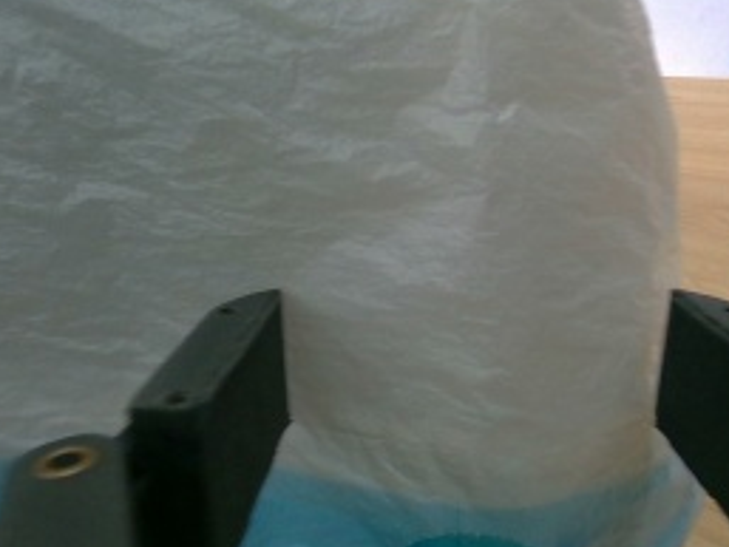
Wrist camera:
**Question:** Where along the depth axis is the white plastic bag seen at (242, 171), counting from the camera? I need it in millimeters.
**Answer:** approximately 114 millimeters

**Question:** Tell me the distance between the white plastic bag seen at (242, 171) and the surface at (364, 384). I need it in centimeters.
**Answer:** approximately 4.5 centimeters

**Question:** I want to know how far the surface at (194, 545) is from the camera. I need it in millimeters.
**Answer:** approximately 72 millimeters

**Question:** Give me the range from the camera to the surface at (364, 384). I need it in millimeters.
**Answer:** approximately 117 millimeters

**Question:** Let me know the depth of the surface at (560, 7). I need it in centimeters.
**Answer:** approximately 9.2 centimeters

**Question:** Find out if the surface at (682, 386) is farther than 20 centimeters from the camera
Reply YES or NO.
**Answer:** NO

